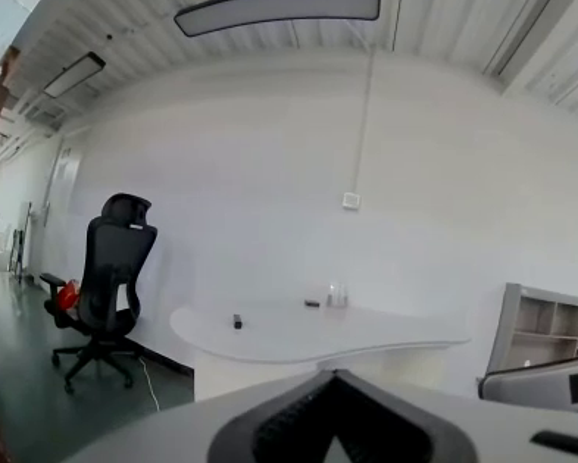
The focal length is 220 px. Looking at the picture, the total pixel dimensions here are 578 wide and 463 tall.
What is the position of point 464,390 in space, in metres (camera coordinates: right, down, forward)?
(0.972, 0.892, 0.808)

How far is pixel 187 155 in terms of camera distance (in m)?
1.695

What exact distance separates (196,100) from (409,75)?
170.0 cm

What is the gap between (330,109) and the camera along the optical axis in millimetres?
1411

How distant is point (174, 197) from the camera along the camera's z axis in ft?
5.412

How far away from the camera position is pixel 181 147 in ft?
5.698

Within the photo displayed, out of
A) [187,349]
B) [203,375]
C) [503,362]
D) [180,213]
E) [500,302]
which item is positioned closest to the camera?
[203,375]

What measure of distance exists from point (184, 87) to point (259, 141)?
117.7cm

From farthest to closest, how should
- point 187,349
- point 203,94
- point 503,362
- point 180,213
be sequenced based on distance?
point 203,94 → point 180,213 → point 187,349 → point 503,362

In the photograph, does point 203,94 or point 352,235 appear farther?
point 203,94

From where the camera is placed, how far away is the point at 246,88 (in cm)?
166.9

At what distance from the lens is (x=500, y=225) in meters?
0.947

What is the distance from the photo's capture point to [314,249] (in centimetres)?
124.9

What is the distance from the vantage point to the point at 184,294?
4.812 feet

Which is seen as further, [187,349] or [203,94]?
[203,94]

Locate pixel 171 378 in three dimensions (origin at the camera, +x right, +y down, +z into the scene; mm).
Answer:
(-876, 992, 1308)

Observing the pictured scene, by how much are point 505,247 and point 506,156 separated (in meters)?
0.620

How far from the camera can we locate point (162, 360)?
4.764ft

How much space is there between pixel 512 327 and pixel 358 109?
1616mm

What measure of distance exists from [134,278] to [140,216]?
1.398 feet

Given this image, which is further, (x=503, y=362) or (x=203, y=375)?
(x=503, y=362)

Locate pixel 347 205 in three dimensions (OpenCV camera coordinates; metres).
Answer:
(0.332, -0.157, 1.243)

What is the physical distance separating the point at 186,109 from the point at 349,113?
1.395 metres
